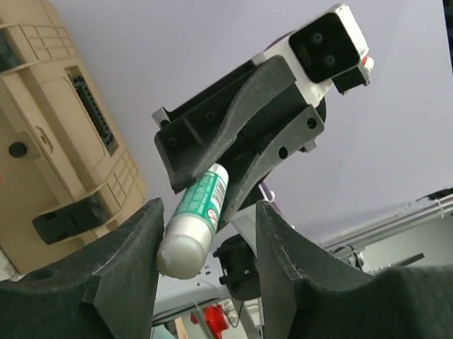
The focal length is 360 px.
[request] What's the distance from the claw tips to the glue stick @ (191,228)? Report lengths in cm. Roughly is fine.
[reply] ~2 cm
